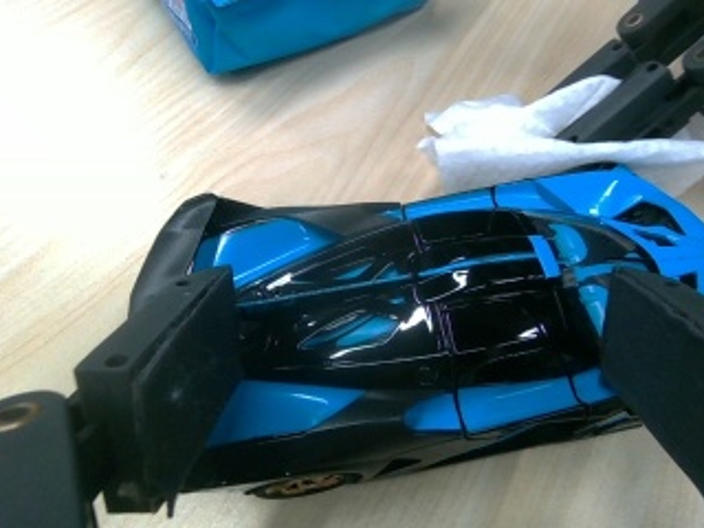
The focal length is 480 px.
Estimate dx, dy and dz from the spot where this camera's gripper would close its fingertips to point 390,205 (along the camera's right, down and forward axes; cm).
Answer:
(-0.6, -2.2, 0.3)

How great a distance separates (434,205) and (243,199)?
0.072m

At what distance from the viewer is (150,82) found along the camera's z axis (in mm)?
205

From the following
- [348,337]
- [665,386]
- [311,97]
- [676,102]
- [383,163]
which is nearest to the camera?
[665,386]

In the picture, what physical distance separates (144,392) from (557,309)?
0.075m

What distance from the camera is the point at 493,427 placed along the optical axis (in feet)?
0.316

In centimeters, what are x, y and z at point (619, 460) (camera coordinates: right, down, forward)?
(6.4, 4.7, 11.0)

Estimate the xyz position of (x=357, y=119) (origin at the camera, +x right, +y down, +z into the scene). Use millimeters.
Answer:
(2, -56, 185)

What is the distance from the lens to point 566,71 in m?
0.197

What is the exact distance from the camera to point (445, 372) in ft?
0.326

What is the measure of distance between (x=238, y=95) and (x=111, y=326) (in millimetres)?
107

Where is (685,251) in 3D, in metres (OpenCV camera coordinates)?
(0.074, -0.003, 0.102)

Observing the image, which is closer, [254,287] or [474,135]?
[254,287]

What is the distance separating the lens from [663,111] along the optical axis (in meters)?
0.126

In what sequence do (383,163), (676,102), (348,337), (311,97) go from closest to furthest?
1. (348,337)
2. (676,102)
3. (383,163)
4. (311,97)

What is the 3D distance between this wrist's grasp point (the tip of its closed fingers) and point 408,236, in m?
0.014

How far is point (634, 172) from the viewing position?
0.426ft

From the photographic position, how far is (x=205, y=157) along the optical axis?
0.178 metres

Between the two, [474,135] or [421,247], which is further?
[474,135]

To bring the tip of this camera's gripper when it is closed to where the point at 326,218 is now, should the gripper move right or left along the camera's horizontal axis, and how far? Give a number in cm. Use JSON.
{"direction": "left", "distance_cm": 2.1}

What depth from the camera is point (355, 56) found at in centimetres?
20.9

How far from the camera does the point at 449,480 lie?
0.111m

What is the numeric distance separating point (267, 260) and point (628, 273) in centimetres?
6.9

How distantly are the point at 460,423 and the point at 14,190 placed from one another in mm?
171

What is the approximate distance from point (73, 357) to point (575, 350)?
12.8cm

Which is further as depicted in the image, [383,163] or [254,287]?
[383,163]

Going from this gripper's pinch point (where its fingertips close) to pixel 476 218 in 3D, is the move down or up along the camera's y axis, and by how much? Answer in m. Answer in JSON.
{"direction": "up", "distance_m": 0.019}
